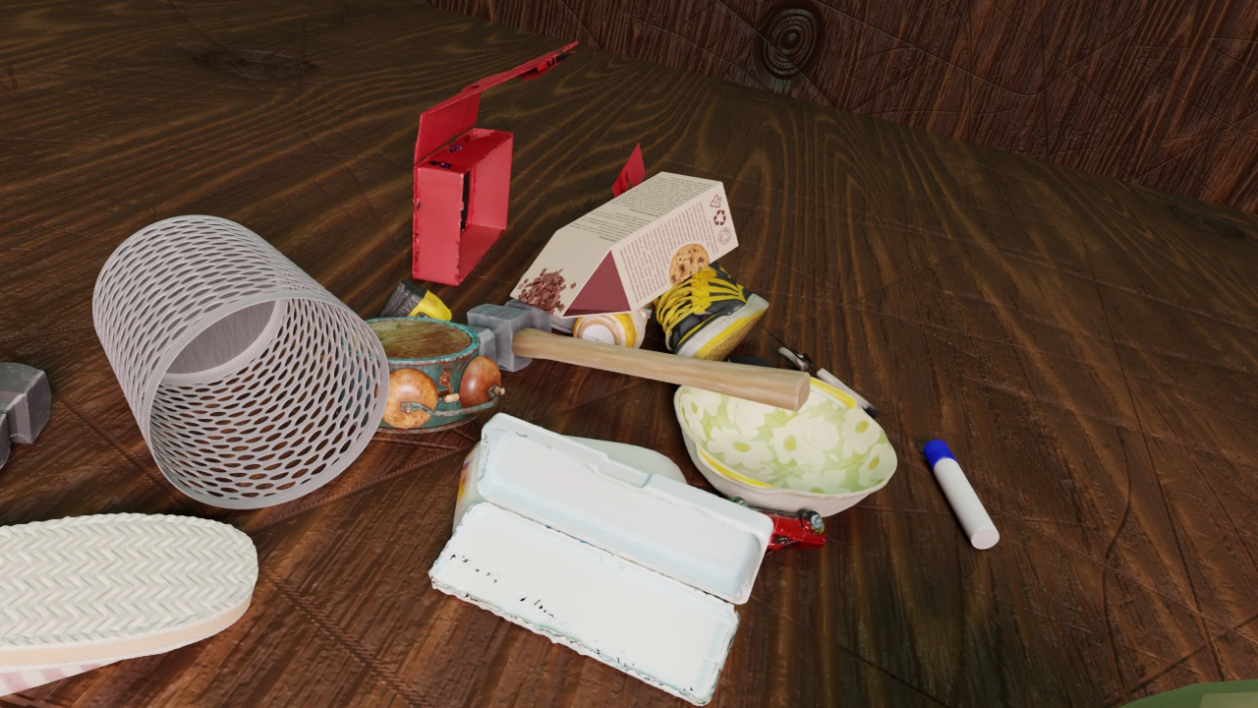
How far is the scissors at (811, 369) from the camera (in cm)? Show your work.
Edge pixels: (766, 330), (877, 418)
Real size across the view: about 14.3 cm
Size in the image = sqrt((877 - 766)^2 + (418 - 330)^2) = 142 px
Focal length: about 900 px
Depth = focal length * real size / size in the image = 900 * 14.3 / 142 = 90.6 cm
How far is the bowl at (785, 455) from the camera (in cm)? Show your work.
Edge pixels: (689, 455), (890, 442)
Real size across the view: about 17.1 cm
Size in the image = sqrt((890 - 689)^2 + (455 - 442)^2) = 201 px
Depth = focal length * real size / size in the image = 900 * 17.1 / 201 = 76.6 cm
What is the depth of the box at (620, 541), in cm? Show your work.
Edge pixels: (462, 468), (750, 595)
Real size across the view: about 20.0 cm
Size in the image = sqrt((750 - 462)^2 + (595 - 468)^2) = 315 px
Depth = focal length * real size / size in the image = 900 * 20.0 / 315 = 57.1 cm
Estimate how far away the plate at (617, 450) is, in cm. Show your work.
Edge pixels: (451, 524), (681, 472)
Real size across the view: about 17.8 cm
Size in the image = sqrt((681 - 451)^2 + (524 - 472)^2) = 236 px
Depth = focal length * real size / size in the image = 900 * 17.8 / 236 = 67.9 cm
